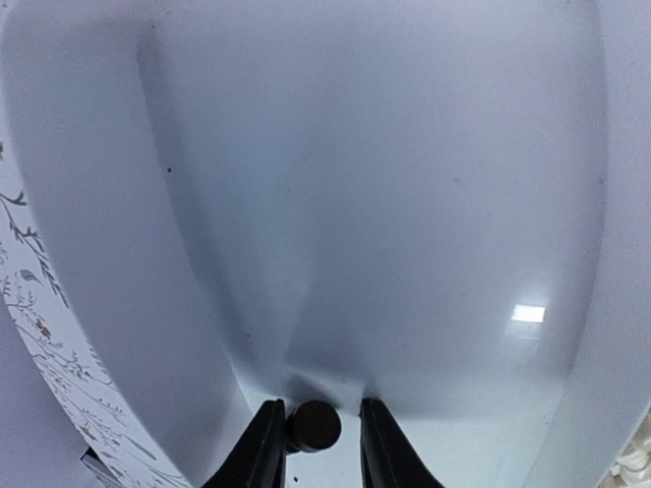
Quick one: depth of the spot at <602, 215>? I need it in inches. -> 2.1 in.
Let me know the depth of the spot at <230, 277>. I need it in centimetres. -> 8.4 cm.
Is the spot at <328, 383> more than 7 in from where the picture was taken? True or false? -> False.
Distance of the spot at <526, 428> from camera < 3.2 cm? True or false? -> False.
